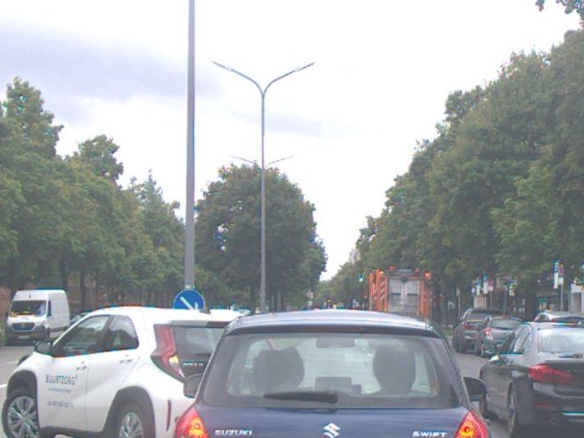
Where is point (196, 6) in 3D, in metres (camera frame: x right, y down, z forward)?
(-1.74, -3.69, 26.81)

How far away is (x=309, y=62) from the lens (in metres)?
56.5

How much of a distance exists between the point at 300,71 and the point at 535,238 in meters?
11.2

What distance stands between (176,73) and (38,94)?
5517 cm

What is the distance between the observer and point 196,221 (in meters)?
78.6

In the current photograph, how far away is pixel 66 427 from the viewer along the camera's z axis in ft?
48.0

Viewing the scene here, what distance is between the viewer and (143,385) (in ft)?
43.7

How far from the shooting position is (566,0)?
34536 mm

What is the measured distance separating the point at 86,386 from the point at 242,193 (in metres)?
63.7

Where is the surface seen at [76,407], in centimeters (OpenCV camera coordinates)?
(-213, 178, 1435)

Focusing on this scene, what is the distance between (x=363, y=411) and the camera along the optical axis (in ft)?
22.0

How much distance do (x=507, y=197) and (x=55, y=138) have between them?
30.6m

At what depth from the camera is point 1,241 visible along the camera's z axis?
64.5 meters

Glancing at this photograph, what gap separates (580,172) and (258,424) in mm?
34202

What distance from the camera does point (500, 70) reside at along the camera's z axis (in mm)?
60128

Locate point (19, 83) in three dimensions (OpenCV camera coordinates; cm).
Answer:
(-1476, -696, 8004)

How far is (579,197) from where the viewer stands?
4030 cm
